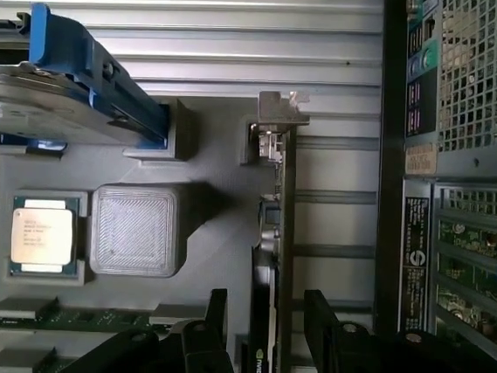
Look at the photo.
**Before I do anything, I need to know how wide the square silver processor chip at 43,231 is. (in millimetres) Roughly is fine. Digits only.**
42

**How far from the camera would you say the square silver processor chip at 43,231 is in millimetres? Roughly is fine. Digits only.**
233

